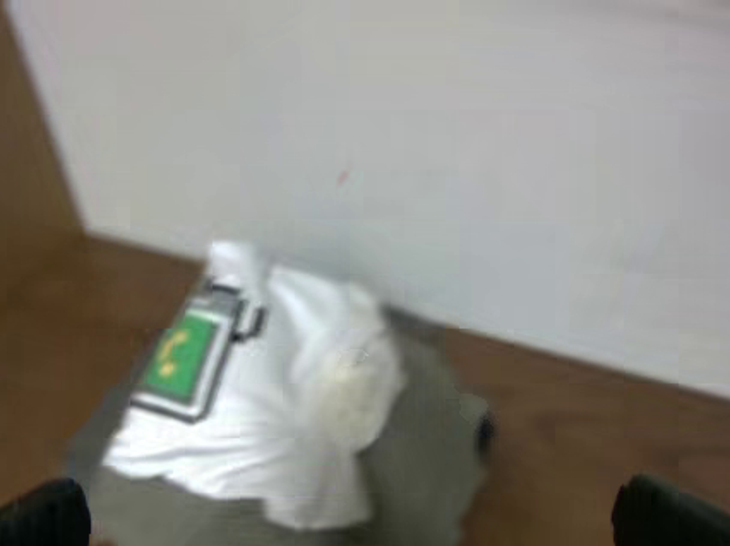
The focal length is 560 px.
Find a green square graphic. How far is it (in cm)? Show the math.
Pixel: (172, 375)
Opposite edges: (165, 396), (194, 316)
Apparent size = sqrt((194 - 165)**2 + (396 - 316)**2) = 85 px
Physical size ~ 6.3 cm
Depth = focal length * physical size / apparent size = 560 * 6.3 / 85 = 41.5 cm
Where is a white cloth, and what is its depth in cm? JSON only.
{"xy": [302, 399], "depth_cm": 43.3}
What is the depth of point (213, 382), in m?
0.42
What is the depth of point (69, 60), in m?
0.56
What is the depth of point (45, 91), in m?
0.60
